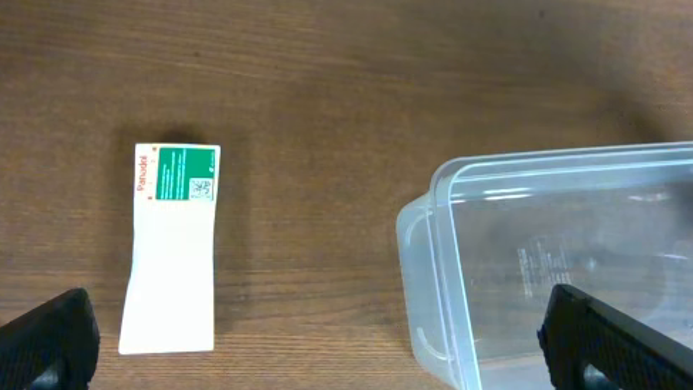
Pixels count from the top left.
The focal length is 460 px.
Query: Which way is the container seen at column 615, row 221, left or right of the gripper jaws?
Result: Right!
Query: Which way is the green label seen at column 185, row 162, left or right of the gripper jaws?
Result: Left!
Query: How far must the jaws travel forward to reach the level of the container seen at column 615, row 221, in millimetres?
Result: Roughly 228 millimetres.
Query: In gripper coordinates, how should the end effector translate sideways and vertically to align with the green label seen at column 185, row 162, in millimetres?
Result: Move 84 millimetres to the left and 60 millimetres down.
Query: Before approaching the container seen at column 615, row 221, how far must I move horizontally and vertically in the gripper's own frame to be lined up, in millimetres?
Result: To line the gripper up with the container seen at column 615, row 221 in its own frame, it should move 229 millimetres to the right and 137 millimetres down.
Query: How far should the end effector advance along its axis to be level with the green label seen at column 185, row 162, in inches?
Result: It's 7.1 inches.
